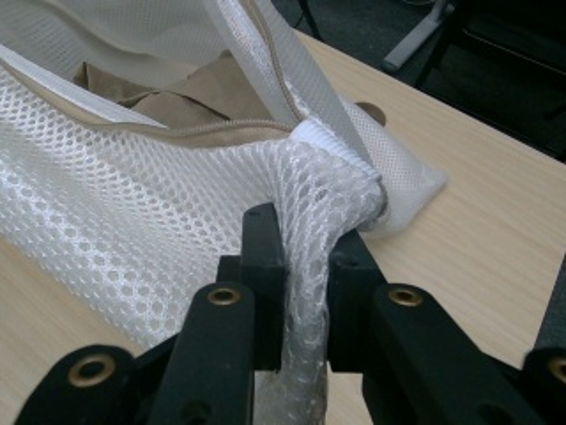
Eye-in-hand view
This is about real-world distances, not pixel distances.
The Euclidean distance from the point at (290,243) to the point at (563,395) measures 0.05 metres.
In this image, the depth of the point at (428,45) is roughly 1.54 metres.
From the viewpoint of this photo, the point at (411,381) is 0.06 metres away.
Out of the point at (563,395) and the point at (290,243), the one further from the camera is the point at (290,243).
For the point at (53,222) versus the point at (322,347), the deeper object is the point at (53,222).
